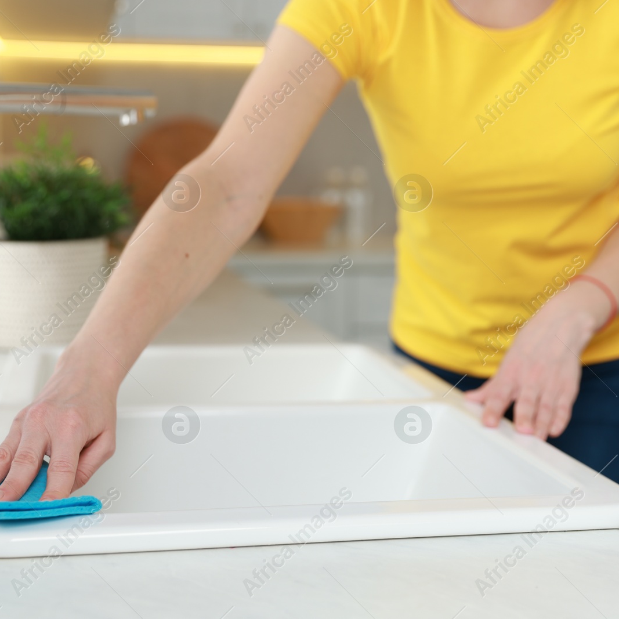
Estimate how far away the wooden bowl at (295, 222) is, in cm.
283.0
